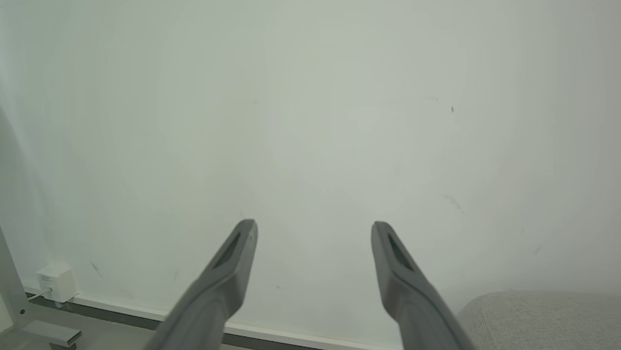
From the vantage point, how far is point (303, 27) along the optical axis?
52.6 centimetres

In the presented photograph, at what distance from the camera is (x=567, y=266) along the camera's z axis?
49.2cm

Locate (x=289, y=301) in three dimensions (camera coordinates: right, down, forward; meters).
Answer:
(-0.052, 0.300, 0.657)

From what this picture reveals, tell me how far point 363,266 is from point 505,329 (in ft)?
0.95

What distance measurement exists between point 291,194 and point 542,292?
17.78 inches

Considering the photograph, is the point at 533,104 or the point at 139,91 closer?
the point at 533,104

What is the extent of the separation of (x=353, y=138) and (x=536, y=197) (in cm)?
33.6

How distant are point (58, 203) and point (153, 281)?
1.078 ft

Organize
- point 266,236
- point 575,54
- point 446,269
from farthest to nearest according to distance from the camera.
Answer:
point 266,236 → point 446,269 → point 575,54

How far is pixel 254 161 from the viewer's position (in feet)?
1.97

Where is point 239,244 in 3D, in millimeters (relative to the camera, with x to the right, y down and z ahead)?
(-24, 23, 94)

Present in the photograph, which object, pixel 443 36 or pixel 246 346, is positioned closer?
pixel 443 36

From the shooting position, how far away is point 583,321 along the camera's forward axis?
312 mm

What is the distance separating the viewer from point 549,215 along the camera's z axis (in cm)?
48.3

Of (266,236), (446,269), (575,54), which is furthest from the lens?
(266,236)

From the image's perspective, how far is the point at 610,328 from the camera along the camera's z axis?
29.4cm

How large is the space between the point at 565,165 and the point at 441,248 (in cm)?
24.6

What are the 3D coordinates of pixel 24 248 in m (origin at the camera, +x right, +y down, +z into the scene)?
(-0.872, 0.219, 0.844)

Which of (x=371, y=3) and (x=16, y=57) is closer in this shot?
(x=371, y=3)

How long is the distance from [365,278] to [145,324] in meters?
0.65

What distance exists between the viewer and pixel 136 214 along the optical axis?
70.4cm

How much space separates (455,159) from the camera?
1.662 feet

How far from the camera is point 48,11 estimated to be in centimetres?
64.7
